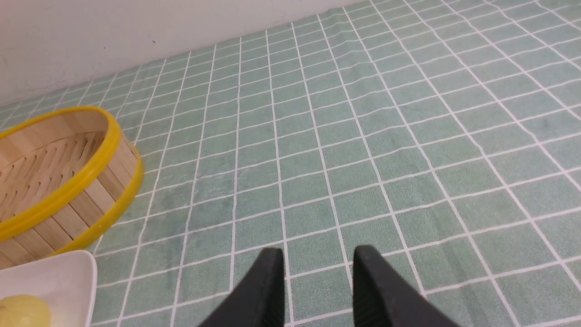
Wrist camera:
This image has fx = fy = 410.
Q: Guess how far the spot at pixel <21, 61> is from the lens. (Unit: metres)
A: 0.761m or so.
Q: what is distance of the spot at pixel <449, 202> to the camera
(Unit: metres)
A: Maybe 0.347m.
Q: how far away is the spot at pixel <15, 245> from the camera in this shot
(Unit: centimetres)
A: 38.6cm from the camera.
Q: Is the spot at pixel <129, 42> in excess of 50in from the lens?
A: No
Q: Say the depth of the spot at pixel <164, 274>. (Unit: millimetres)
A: That's 367mm.
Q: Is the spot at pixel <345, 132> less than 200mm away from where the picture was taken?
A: No
